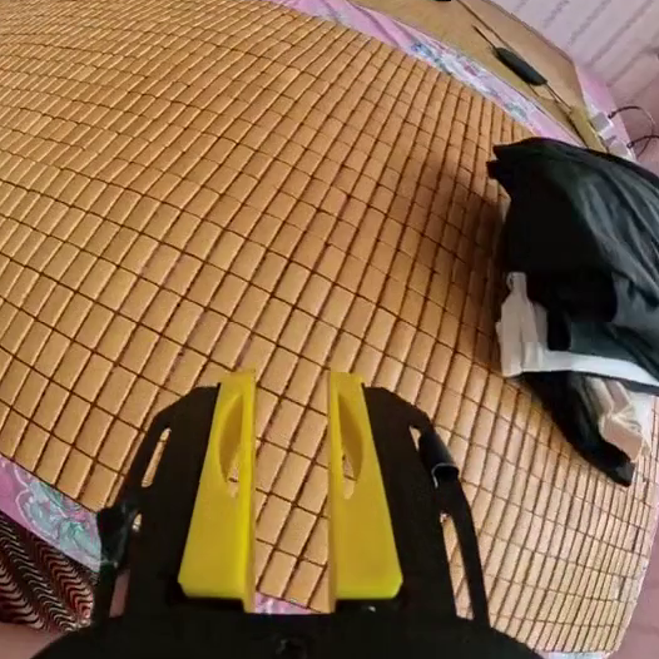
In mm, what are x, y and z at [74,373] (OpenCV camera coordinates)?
(-245, 36, 285)

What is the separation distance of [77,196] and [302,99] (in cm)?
34.6

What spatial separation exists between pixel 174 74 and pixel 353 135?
0.298 meters

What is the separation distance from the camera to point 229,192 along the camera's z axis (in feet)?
1.290

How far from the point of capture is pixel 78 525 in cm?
25.0

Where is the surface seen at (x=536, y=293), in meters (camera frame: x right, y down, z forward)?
(0.246, -0.048, 0.386)

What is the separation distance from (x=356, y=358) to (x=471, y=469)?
0.184 metres

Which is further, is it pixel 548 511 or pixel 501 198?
pixel 501 198

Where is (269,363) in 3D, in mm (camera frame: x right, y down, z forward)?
(-58, 33, 341)

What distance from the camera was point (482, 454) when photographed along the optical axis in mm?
376

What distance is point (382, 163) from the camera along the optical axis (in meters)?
0.476

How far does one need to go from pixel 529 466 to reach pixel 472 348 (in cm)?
17.1

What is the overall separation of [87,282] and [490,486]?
0.503 metres

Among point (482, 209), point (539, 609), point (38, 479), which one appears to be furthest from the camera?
point (482, 209)

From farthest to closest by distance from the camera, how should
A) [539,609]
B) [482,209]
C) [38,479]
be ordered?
[482,209] → [539,609] → [38,479]

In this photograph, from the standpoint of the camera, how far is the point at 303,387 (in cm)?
34.3

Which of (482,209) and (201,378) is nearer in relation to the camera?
(201,378)

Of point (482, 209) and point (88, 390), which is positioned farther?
point (482, 209)

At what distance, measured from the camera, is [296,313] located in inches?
14.34

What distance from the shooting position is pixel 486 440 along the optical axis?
38.3 centimetres

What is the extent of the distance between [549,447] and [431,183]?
0.399m

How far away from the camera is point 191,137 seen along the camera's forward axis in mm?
411

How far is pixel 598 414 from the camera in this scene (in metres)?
0.383
